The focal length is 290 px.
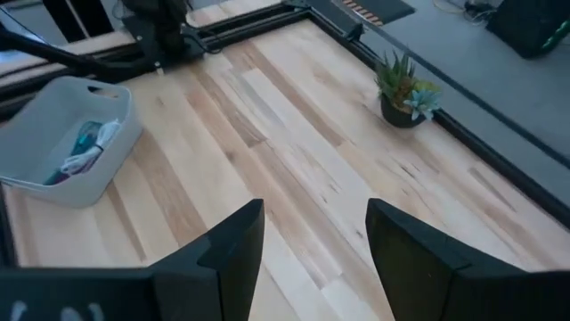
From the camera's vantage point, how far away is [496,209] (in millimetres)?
501

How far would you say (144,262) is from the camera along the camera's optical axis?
15.92 inches

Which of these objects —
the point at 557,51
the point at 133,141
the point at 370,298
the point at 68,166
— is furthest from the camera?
the point at 557,51

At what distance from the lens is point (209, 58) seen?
0.679m

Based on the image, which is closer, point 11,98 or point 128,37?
point 11,98

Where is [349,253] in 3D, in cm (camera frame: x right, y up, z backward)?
(9.2, -14.0, -43.7)

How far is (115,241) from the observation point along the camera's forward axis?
0.417m

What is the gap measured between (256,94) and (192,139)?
17.5 centimetres

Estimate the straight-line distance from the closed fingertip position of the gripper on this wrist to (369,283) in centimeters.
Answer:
35.8

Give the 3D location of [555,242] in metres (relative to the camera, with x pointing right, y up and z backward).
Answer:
(0.441, -0.134, -0.471)

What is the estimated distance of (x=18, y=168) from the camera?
43.2cm

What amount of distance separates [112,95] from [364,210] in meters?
0.539

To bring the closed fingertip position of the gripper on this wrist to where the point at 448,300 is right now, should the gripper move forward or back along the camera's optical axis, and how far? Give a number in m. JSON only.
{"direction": "back", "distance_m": 0.050}

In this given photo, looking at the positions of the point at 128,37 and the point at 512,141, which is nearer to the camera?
the point at 128,37

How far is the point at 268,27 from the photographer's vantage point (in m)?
0.755

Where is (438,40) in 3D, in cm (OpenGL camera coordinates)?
(125.2, 101.6, -238.8)

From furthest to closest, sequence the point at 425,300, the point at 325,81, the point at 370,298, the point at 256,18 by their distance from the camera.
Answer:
the point at 256,18 → the point at 325,81 → the point at 370,298 → the point at 425,300

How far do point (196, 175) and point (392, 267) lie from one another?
0.451m

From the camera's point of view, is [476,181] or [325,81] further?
[325,81]

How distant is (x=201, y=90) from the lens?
61.3 centimetres

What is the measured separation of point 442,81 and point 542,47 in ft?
2.950

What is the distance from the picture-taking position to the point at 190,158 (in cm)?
51.1

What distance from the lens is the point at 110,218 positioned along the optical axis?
436 millimetres

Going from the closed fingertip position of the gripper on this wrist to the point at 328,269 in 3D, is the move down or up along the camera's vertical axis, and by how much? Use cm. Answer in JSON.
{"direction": "down", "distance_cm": 13.9}

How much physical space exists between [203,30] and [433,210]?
652mm

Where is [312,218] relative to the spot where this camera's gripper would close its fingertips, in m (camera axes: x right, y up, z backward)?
(0.027, -0.072, -0.357)

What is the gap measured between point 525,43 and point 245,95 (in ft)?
8.705
